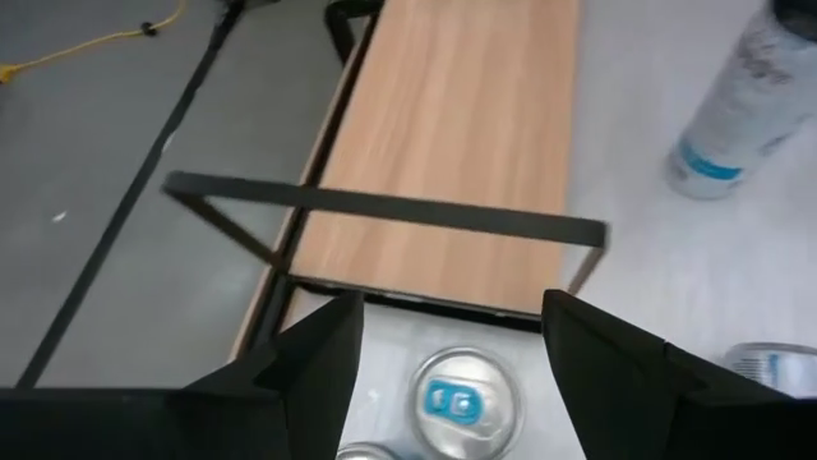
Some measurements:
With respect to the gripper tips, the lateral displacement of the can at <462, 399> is one centimetre right.
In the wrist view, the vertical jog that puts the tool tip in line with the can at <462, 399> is seven centimetres down.
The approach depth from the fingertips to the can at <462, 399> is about four centimetres.
